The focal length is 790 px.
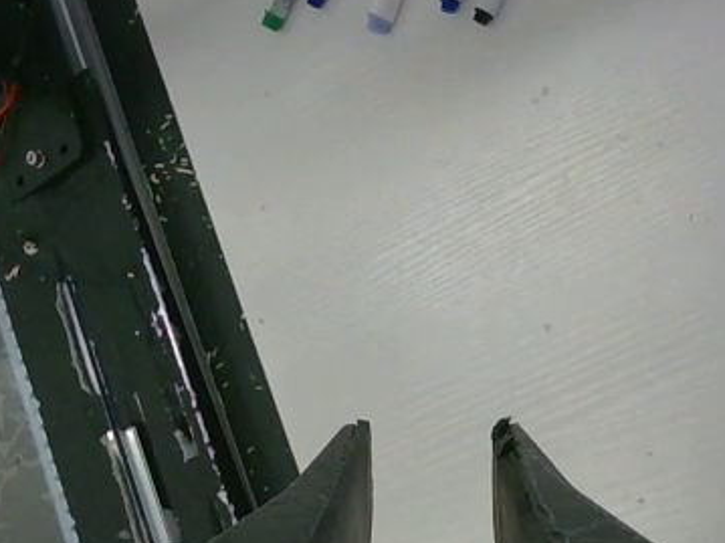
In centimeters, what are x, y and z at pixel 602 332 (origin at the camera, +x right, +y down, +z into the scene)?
(10.4, 2.6, 33.3)

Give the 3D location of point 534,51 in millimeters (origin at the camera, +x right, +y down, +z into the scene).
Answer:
(77, -98, 356)

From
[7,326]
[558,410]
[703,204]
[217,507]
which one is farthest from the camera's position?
[7,326]

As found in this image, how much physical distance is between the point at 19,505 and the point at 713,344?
0.421 metres

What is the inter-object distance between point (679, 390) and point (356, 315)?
15.8 centimetres

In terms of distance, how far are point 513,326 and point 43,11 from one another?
34.6cm

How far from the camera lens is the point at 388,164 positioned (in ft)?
1.277

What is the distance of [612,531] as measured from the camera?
0.291 feet

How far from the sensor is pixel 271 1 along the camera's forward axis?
0.429 metres

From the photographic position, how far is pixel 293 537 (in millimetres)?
89

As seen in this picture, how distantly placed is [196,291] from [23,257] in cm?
12.3

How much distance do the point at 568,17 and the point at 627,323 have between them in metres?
0.137

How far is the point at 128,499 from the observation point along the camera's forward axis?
455mm

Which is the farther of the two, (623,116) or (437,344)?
(437,344)

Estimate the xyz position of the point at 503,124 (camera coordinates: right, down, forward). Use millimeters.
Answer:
(65, -67, 361)

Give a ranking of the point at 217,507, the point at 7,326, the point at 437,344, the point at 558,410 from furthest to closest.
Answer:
the point at 7,326 → the point at 217,507 → the point at 437,344 → the point at 558,410

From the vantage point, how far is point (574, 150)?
0.344 metres

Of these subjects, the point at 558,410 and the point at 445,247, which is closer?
the point at 558,410

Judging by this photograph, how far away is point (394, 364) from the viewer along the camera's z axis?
15.01 inches

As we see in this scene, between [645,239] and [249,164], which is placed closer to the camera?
[645,239]

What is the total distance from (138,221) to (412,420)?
0.203 metres

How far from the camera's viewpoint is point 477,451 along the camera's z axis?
35.7cm

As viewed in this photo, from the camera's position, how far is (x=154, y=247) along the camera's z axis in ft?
1.535
